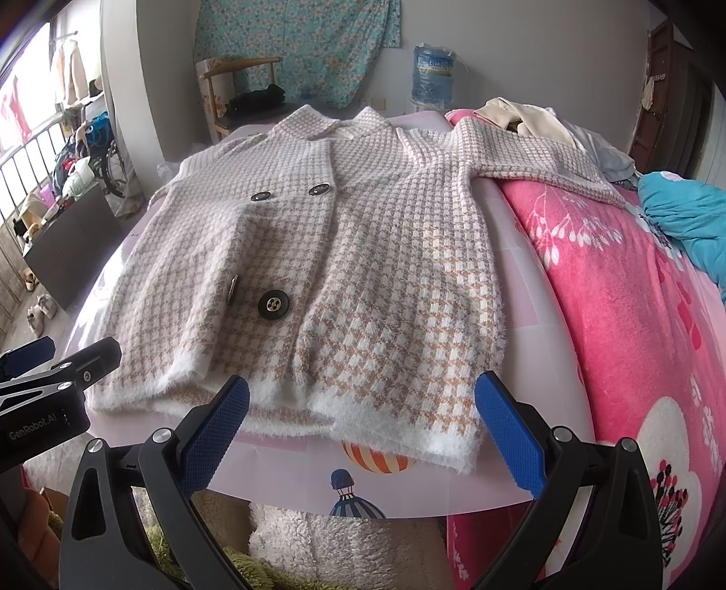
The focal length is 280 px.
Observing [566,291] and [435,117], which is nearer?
[566,291]

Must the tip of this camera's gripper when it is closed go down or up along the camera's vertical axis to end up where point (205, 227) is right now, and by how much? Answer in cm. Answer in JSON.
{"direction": "up", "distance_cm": 10.2}

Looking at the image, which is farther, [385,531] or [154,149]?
[154,149]

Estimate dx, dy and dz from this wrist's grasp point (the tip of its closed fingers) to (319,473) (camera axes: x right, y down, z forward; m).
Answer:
(-0.029, 0.080, 0.031)

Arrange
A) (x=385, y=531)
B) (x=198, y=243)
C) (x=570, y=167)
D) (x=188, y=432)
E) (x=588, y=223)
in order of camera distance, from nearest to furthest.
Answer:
1. (x=188, y=432)
2. (x=385, y=531)
3. (x=198, y=243)
4. (x=588, y=223)
5. (x=570, y=167)

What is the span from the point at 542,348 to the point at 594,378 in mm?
67

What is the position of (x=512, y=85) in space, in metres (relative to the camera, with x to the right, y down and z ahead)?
(1.099, -1.552, 1.341)

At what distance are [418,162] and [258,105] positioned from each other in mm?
1222

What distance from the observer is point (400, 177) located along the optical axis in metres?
0.311

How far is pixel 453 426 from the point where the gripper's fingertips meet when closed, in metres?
0.078

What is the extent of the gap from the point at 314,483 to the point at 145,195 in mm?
2013

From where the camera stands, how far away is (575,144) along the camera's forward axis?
40.8 cm

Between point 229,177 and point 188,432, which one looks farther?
point 229,177

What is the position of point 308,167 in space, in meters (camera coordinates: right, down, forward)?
(-0.061, -0.155, 0.298)

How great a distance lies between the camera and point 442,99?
1.363 metres

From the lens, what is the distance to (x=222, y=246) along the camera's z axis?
0.182m

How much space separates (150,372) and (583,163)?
71.9 cm

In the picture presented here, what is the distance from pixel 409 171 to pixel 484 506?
1.152 ft

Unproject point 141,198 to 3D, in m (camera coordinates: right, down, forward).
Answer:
(-1.462, -0.679, 1.344)

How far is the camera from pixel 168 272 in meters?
0.181

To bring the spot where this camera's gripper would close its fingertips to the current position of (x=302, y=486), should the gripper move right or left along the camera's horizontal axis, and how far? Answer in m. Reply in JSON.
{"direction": "left", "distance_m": 0.040}

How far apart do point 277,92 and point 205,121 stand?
2.401ft

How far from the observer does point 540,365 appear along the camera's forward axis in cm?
19.6

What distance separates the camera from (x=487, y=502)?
13.8 centimetres

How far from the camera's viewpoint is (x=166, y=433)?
0.062 m

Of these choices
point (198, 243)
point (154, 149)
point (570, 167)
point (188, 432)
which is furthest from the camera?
point (154, 149)

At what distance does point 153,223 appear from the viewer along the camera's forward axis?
24.3 cm
